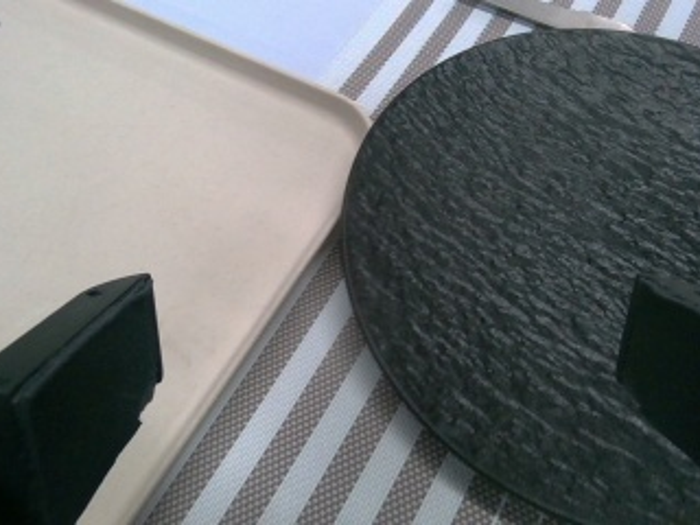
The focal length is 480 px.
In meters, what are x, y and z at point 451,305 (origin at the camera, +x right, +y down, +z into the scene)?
(0.038, 0.016, 0.178)

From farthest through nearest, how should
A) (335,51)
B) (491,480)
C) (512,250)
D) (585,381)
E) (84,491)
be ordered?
(335,51), (512,250), (585,381), (491,480), (84,491)

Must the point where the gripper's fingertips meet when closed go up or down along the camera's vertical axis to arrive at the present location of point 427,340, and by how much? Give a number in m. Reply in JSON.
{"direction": "down", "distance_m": 0.021}

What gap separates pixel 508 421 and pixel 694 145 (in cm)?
14.4

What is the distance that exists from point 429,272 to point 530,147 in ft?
0.246

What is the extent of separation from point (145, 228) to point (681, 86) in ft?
0.806

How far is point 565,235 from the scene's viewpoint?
19.1 cm

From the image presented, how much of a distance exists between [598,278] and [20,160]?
0.269 m

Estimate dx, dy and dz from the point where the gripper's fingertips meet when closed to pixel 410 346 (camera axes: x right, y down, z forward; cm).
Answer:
(1.4, 2.3, 5.5)

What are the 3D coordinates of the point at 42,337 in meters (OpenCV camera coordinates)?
(-0.045, 0.011, 0.068)

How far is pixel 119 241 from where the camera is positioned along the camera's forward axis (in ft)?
0.690

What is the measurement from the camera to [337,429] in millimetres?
176

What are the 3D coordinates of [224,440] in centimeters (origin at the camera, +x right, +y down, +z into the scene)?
(-4.7, 6.7, 17.6)

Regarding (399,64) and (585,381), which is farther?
(399,64)

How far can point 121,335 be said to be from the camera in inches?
3.06

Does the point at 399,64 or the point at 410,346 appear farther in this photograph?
the point at 399,64

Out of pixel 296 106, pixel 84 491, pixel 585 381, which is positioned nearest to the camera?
pixel 84 491

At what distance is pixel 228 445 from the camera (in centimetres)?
17.6

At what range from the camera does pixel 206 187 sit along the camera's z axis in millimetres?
220

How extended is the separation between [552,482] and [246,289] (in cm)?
13.0

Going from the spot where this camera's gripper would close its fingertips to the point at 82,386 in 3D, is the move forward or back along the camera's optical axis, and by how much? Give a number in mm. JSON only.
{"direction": "back", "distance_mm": 45}

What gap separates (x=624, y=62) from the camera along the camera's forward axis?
0.708 ft

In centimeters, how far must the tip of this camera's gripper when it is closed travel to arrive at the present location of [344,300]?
8.5

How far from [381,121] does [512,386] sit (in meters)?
0.118

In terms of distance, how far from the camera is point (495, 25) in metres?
0.260

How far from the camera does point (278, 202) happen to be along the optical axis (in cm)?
21.4

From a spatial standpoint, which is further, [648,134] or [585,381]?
[648,134]
